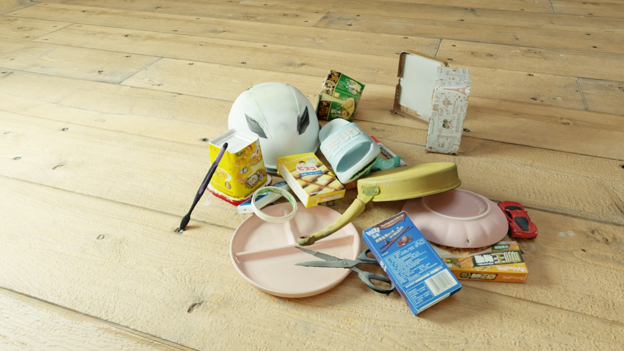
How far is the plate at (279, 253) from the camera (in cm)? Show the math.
Endpoints: (229, 250), (360, 250)
True size ≈ 23.3 cm
Size in the image = 360 − 229 = 131 px
Focal length ≈ 450 px
Distance from the camera = focal length × true size / size in the image = 450 × 23.3 / 131 = 80.0 cm
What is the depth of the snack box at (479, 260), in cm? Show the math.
Endpoints: (430, 243), (528, 274)
True size ≈ 17.5 cm
Size in the image = √((528 − 430)² + (274 − 243)²) = 103 px
Distance from the camera = focal length × true size / size in the image = 450 × 17.5 / 103 = 76.5 cm
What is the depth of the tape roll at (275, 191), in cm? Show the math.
Endpoints: (251, 204), (297, 204)
True size ≈ 8.7 cm
Size in the image = 297 − 251 = 46 px
Distance from the camera = focal length × true size / size in the image = 450 × 8.7 / 46 = 85.1 cm
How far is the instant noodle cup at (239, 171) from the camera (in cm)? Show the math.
Endpoints: (236, 129), (236, 205)
True size ≈ 15.6 cm
Size in the image = 205 − 129 = 76 px
Distance from the camera = focal length × true size / size in the image = 450 × 15.6 / 76 = 92.4 cm
